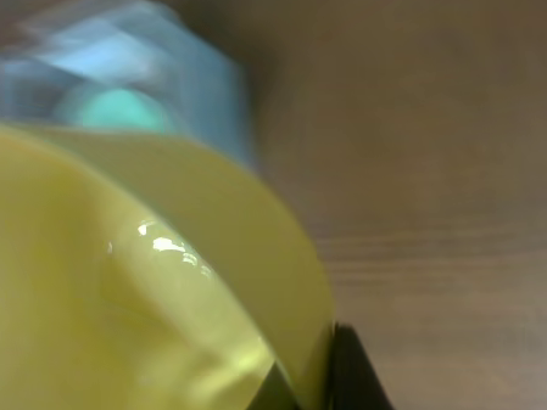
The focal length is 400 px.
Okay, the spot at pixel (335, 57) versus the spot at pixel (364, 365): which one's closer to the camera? The spot at pixel (364, 365).
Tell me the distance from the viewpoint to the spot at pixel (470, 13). About 251mm.
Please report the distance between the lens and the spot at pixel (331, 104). About 302mm.
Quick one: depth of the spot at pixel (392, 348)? About 285mm.
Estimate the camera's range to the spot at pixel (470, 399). About 258mm.
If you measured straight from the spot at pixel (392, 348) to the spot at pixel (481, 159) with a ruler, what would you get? About 150mm.
